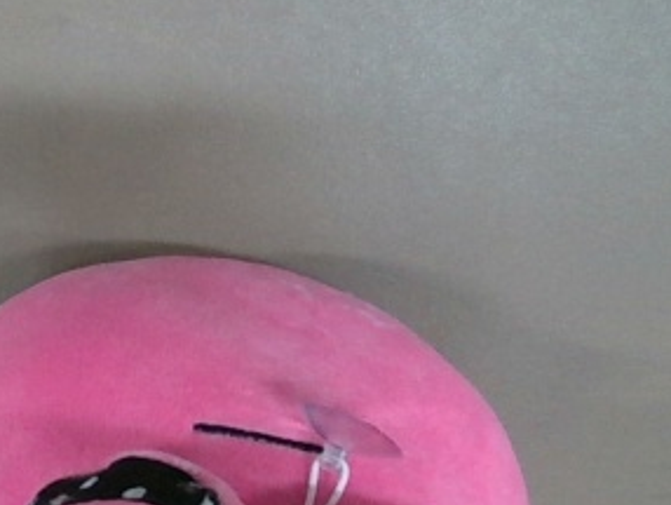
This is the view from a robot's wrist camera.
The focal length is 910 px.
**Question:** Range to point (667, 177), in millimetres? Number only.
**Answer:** 337

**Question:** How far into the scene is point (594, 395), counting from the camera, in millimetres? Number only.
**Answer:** 350

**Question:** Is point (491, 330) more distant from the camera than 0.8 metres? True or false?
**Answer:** False.

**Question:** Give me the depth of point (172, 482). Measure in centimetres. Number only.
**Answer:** 18.0

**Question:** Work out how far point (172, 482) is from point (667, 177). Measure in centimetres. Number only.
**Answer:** 22.5

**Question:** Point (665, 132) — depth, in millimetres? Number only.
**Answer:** 334

